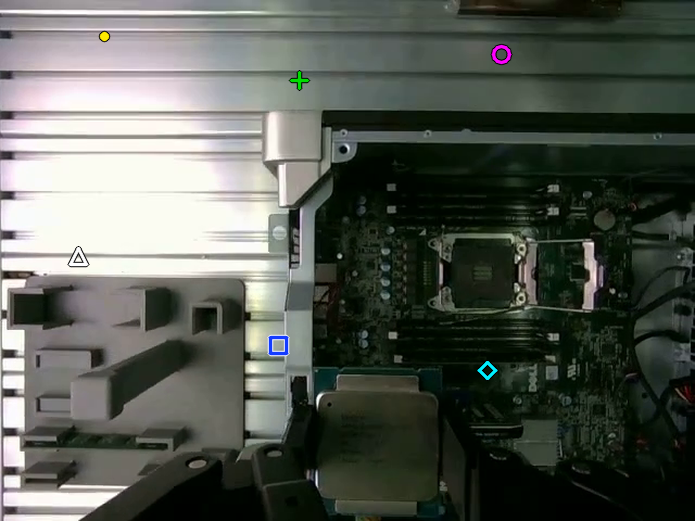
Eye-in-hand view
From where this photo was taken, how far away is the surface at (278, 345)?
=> 0.427m
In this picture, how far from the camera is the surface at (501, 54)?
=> 0.423m
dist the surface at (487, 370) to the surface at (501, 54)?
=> 0.310m
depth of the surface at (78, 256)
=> 0.428m
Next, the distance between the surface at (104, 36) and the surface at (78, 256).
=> 0.222m
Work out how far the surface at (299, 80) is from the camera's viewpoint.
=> 0.423m
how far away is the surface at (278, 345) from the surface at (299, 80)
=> 0.263m
